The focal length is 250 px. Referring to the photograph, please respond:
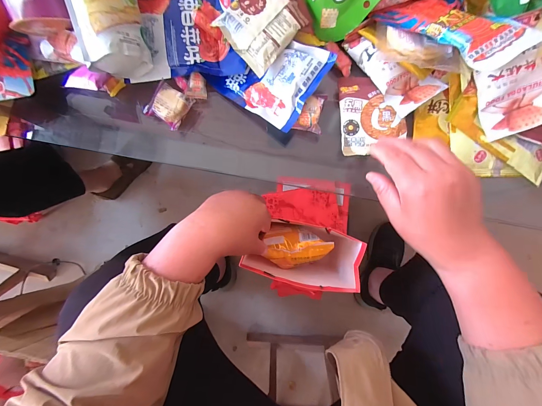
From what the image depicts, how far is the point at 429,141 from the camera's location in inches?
10.33

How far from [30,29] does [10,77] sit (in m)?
0.082

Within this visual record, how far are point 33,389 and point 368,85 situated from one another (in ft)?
1.597

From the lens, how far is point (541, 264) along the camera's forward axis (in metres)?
0.843

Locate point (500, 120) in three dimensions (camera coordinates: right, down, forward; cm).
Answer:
(29.0, -10.4, 31.8)

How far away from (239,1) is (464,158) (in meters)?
0.352

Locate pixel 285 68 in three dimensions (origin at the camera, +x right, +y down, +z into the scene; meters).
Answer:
(0.019, -0.175, 0.326)

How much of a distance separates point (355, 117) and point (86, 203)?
883mm

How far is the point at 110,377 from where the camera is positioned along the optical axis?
232 mm

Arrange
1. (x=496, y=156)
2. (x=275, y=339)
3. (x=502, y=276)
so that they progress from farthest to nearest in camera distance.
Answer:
(x=275, y=339), (x=496, y=156), (x=502, y=276)

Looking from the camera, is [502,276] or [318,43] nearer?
[502,276]

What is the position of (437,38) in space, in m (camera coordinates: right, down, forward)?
(0.194, -0.191, 0.292)

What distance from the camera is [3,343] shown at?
0.434 m

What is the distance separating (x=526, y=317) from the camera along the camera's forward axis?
0.738ft

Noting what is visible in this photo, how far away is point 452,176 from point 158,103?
0.351 m

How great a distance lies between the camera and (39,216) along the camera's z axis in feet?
2.692

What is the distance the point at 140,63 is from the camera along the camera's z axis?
0.316m

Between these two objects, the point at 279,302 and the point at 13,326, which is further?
the point at 279,302

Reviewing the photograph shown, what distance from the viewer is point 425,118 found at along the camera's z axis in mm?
343

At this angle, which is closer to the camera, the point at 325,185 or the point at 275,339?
the point at 325,185

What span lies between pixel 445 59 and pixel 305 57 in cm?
16.3

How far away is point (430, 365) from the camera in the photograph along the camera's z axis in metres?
0.353

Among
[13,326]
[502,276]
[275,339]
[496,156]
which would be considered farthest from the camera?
[275,339]
